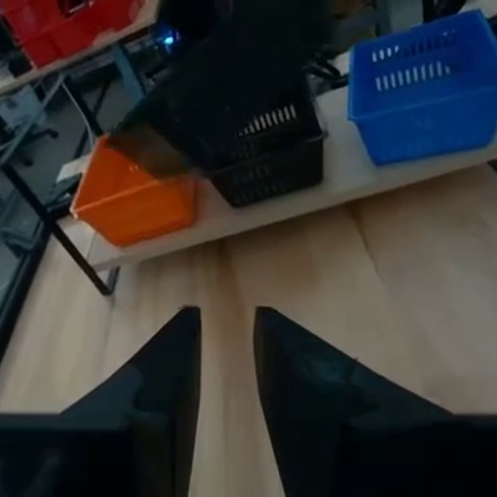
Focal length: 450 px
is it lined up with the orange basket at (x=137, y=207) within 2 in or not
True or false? false
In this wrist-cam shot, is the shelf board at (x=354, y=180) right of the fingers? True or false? true
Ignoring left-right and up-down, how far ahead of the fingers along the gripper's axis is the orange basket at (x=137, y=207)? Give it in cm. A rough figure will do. The forward distance from the fingertips along the gripper's pointing direction to the orange basket at (x=137, y=207) is 31 cm.
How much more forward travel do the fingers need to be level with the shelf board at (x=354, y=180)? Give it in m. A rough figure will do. Projected onto the approach axis, the distance from the fingertips to the shelf board at (x=354, y=180) comes to 0.30 m.
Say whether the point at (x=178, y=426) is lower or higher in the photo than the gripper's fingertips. In the photo, the point at (x=178, y=426) appears lower than the gripper's fingertips.
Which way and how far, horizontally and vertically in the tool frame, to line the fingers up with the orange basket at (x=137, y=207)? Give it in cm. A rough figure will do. To line the gripper up with the orange basket at (x=137, y=207) in its own frame, it should move 6 cm to the left and 5 cm down.
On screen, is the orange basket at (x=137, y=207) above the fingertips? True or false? True.
